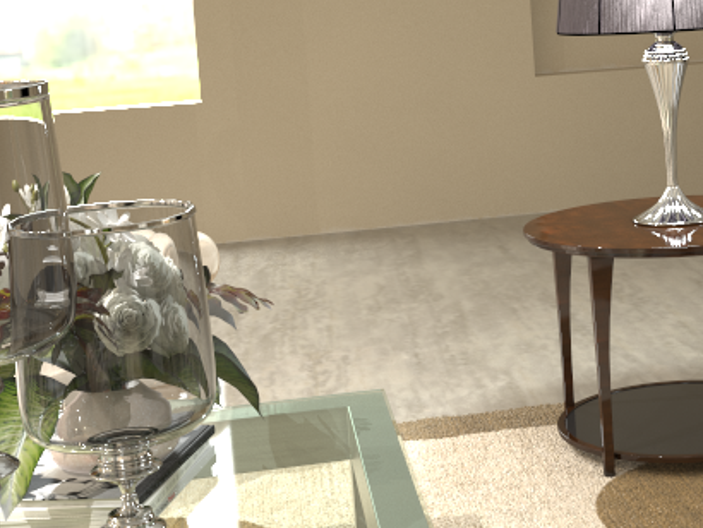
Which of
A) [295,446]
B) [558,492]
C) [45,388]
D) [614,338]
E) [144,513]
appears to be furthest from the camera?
[295,446]

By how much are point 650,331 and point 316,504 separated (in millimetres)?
2509

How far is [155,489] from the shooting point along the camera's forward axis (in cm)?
236

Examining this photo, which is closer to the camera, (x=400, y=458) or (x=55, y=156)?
(x=55, y=156)

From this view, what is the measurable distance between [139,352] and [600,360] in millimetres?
1515

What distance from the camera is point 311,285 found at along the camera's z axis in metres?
5.57

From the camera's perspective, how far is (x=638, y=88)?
665cm

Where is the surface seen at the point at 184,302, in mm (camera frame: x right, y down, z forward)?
(-197, 44, 1877)

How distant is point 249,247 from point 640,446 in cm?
343

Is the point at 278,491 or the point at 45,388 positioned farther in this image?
the point at 278,491

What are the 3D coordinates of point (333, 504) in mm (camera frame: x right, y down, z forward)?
(-64, 994, 6534)

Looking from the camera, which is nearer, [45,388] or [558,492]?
[45,388]

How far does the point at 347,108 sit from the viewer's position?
6575mm

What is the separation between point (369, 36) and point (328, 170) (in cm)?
60

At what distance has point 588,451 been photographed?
10.7ft

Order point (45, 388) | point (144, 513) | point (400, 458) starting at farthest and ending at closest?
point (400, 458) → point (144, 513) → point (45, 388)

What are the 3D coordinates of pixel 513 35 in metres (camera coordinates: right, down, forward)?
(0.70, -1.00, 6.57)

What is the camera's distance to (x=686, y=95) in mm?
6672

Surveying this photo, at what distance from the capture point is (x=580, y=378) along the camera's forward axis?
13.2 ft

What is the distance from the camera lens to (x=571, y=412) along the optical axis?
11.6ft

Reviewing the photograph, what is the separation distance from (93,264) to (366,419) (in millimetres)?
4599

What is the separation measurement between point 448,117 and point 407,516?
1.70 meters

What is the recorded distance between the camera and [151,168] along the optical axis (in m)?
6.56
